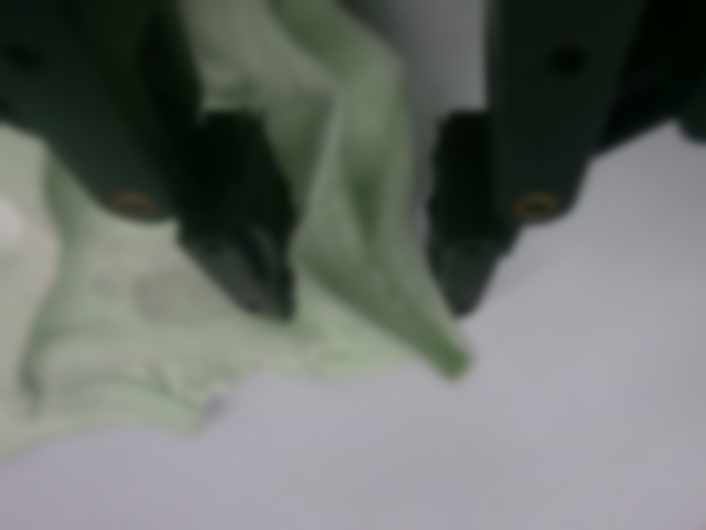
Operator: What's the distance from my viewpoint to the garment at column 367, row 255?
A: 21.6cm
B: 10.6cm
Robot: B: 10.6cm
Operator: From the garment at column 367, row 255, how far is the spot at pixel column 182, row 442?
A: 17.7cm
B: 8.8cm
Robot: B: 8.8cm
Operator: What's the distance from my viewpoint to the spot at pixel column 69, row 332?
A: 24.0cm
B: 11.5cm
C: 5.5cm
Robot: B: 11.5cm
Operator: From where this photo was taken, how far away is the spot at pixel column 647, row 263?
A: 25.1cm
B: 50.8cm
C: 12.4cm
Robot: C: 12.4cm
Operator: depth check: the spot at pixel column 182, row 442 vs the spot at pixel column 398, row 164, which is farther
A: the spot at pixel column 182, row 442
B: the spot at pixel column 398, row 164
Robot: A: the spot at pixel column 182, row 442
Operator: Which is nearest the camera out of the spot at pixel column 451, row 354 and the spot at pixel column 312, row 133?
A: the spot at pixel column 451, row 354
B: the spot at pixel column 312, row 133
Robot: B: the spot at pixel column 312, row 133
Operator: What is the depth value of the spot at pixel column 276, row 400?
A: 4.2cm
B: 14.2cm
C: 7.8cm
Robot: B: 14.2cm
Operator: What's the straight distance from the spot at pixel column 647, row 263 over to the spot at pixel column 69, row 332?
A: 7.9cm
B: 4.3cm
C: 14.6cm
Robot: C: 14.6cm
